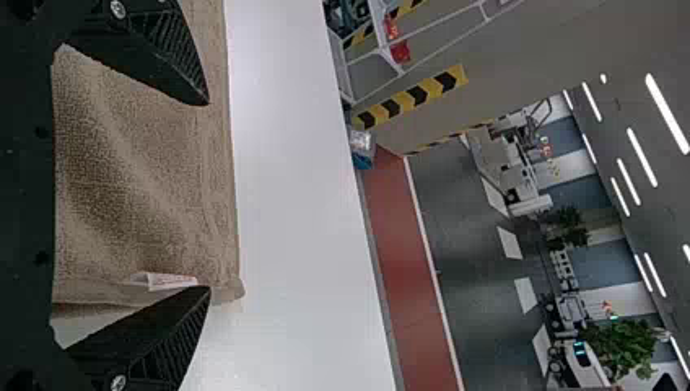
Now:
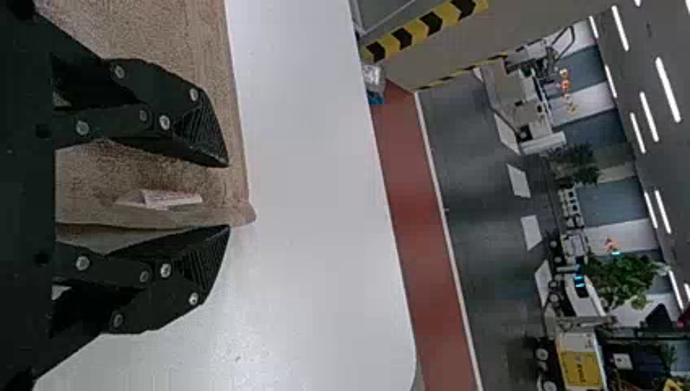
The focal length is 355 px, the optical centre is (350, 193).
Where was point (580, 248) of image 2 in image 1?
[577, 312]
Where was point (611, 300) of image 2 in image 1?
[614, 369]
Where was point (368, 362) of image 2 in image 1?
out of view
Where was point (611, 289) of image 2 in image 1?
[613, 356]
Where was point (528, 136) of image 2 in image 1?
[515, 198]
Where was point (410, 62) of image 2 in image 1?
[399, 129]
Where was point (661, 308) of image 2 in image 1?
[666, 378]
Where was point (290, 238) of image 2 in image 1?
[279, 302]
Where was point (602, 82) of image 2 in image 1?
[582, 149]
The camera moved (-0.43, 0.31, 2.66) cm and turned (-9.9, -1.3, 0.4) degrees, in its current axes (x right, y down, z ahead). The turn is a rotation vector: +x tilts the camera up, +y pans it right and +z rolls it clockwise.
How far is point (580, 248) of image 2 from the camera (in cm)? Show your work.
Same point in image 1: (577, 312)
Lens distortion: small
Without the rotation = (577, 312) rotated by (9.9, 1.3, -0.4) degrees = (579, 247)
Parallax in x = 579 - 580 = -1 px, too small to triangulate
Estimated depth ~ 800.4 cm
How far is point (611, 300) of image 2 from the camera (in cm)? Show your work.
Same point in image 1: (614, 369)
Lens distortion: small
Without the rotation = (614, 369) rotated by (9.9, 1.3, -0.4) degrees = (610, 298)
Parallax in y = 298 - 300 = -2 px, too small to triangulate
Estimated depth ~ 705.5 cm
